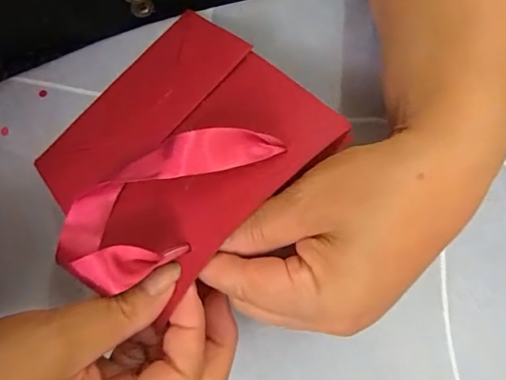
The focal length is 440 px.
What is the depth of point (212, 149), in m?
0.22
